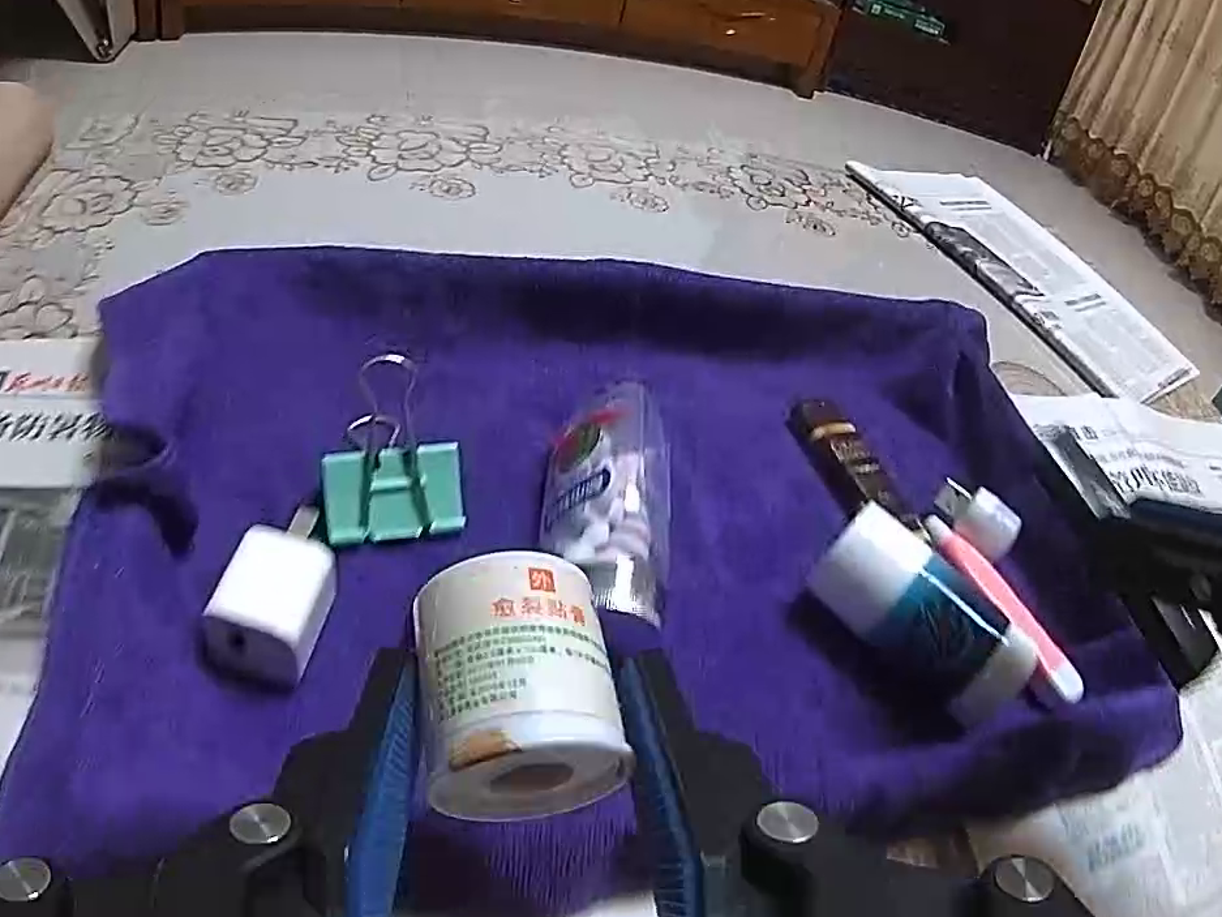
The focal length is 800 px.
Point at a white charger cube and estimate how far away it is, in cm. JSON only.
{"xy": [268, 612], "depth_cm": 18.7}
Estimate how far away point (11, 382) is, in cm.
26.4
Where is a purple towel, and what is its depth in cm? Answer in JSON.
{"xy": [231, 359], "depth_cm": 26.0}
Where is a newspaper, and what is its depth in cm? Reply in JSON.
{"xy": [1057, 294], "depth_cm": 47.1}
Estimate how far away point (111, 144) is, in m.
0.405
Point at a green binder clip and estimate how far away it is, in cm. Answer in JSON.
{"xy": [390, 488], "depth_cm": 23.5}
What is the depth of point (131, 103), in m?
1.398
